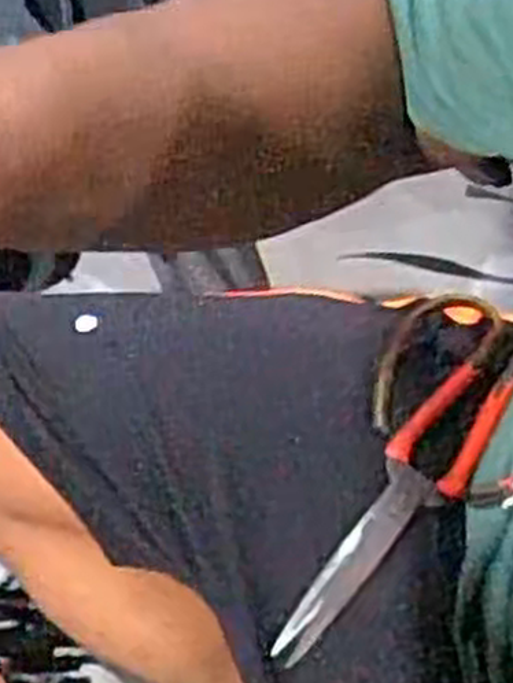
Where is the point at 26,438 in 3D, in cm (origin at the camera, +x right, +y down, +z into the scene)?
(-12.0, 5.0, 56.4)

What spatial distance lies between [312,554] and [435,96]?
0.289 meters

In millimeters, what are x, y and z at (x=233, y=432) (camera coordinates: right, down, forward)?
(-13, 47, 579)

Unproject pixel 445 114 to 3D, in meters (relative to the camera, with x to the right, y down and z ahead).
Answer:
(0.063, -0.076, 0.353)

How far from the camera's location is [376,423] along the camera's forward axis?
0.573 meters

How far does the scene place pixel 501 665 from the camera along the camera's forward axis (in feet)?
1.771

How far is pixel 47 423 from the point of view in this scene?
56.7cm

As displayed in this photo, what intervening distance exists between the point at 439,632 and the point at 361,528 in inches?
2.38

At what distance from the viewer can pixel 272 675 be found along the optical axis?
0.555 metres

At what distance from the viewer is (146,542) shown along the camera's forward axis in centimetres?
57.2

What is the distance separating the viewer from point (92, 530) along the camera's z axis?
575 mm

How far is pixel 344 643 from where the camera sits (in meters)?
0.557

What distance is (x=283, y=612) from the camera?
0.564 metres

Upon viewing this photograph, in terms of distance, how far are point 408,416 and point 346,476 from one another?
45 mm

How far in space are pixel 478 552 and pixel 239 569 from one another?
0.120 m

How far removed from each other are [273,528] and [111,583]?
0.308 ft

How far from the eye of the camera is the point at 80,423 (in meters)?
0.571

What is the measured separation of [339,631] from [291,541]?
0.049 meters
